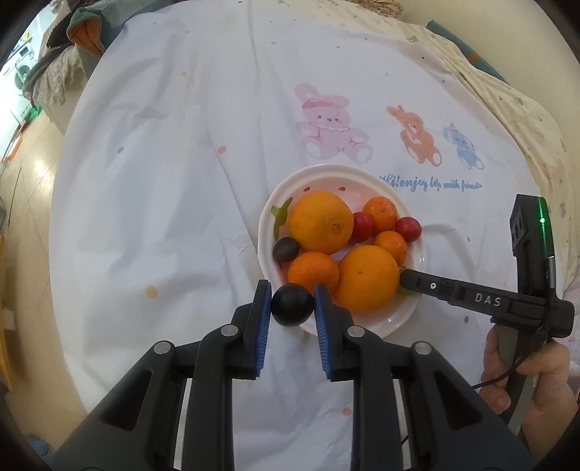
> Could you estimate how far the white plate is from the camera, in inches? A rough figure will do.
The depth is 8 inches.
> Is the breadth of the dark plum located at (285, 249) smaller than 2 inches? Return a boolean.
true
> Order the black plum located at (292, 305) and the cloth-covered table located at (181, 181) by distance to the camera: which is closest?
Going with the black plum.
